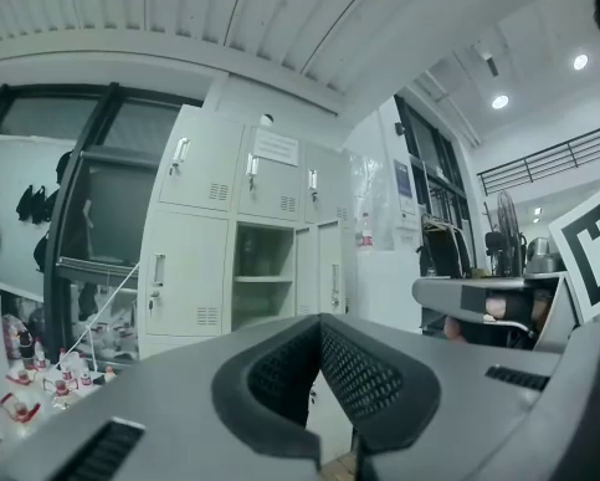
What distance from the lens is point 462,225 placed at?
12.230 ft

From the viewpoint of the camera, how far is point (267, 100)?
4.631ft

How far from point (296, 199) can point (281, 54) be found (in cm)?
155.6

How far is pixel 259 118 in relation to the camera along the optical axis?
135.5 centimetres

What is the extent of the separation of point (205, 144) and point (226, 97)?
946 mm

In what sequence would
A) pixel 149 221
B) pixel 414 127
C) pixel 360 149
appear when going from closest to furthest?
pixel 149 221, pixel 360 149, pixel 414 127

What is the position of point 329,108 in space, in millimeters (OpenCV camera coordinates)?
(287, -1364, 1654)

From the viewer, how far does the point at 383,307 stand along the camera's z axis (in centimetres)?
94.6

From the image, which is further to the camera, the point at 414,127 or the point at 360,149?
the point at 414,127

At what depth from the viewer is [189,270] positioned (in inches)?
25.06

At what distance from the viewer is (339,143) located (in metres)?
1.726

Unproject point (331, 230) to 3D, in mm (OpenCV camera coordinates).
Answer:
(111, -35, 663)

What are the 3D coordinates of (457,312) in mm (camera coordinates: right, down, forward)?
(105, 52, 99)

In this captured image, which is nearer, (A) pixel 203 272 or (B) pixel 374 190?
(A) pixel 203 272

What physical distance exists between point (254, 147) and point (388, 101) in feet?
9.549

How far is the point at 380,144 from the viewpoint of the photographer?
2051mm

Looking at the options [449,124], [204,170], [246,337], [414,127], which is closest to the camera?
[246,337]

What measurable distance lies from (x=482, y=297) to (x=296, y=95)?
2005 mm

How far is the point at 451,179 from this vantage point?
3.847 m

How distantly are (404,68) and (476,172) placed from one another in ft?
19.917

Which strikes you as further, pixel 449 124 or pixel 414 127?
pixel 449 124

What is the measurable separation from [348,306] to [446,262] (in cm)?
190.1

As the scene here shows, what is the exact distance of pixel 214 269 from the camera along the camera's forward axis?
676 mm
